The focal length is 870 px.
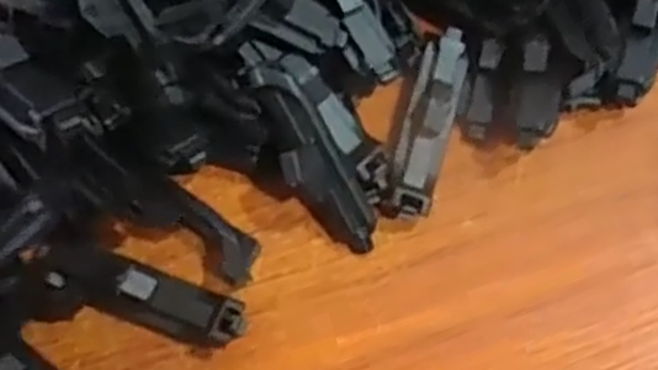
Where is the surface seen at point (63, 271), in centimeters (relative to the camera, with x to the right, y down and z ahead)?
(-8.5, 2.8, 29.7)

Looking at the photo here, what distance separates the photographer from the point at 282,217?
0.319 meters

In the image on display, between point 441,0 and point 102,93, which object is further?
point 441,0

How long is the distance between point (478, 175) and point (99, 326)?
14.2 centimetres

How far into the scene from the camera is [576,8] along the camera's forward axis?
0.300 meters

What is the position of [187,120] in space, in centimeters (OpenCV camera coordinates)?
(-4.8, -2.2, 30.4)

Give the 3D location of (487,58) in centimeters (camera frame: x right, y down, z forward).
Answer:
(6.0, -4.8, 32.3)

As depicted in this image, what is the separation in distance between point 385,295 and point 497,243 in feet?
0.146

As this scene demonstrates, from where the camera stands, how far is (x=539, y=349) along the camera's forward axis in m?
0.296

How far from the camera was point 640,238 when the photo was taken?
30.9 centimetres

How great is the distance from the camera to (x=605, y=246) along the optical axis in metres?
0.308

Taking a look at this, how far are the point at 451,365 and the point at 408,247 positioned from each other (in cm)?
4.4

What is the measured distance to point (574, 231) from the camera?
0.312 meters

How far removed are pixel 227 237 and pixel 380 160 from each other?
0.057 metres

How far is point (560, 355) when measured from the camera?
0.965ft

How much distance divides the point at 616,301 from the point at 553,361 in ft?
0.104

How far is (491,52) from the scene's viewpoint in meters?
0.323

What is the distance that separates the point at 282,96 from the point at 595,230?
0.123 metres

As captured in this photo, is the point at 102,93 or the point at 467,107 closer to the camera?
the point at 102,93

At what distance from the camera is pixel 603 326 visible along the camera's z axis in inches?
11.70
